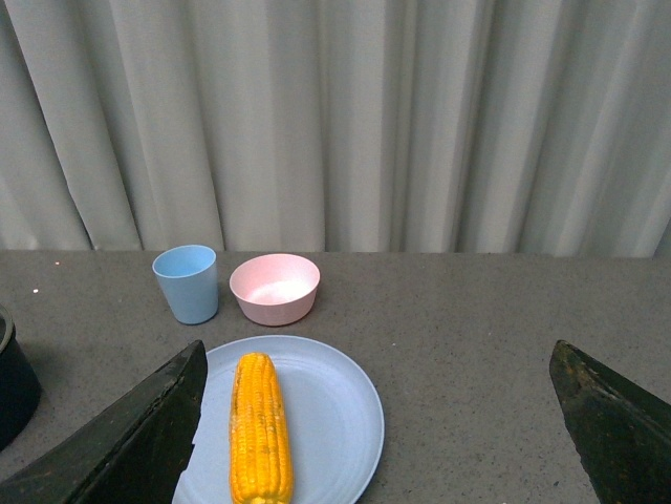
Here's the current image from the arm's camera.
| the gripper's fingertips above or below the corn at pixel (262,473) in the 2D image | above |
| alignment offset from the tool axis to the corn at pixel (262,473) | 0.064 meters to the left, then 0.230 meters down |
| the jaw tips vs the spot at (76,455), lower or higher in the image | higher |
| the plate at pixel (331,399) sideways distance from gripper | 0.013 meters to the left |
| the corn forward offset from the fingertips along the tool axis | 0.115 meters |
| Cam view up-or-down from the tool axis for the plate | down |
